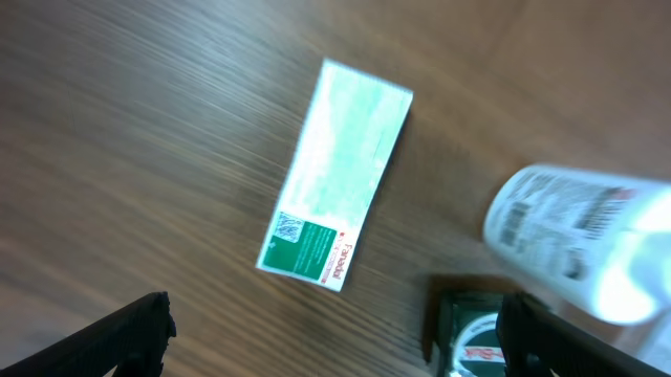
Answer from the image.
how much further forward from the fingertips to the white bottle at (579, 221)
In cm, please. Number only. 5.7
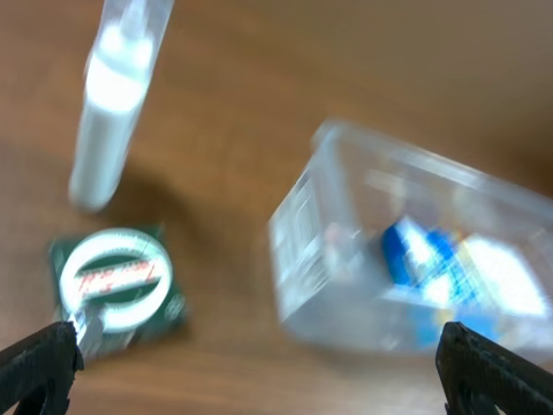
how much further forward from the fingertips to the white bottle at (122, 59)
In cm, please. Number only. 13.1
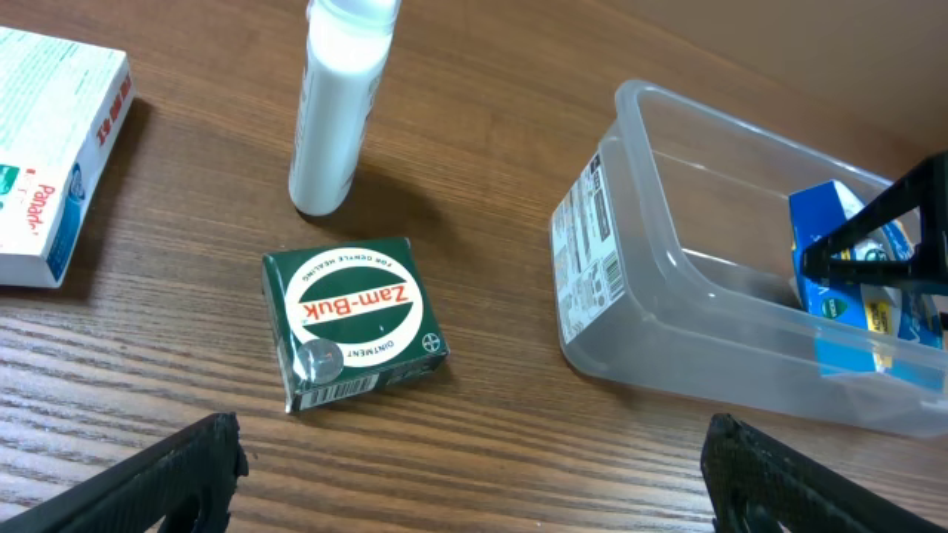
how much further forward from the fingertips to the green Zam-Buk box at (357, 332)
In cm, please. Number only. 8.7
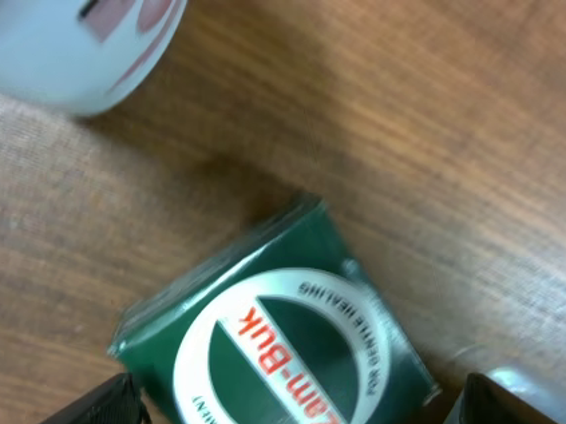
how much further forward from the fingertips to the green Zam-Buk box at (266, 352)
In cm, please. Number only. 0.6
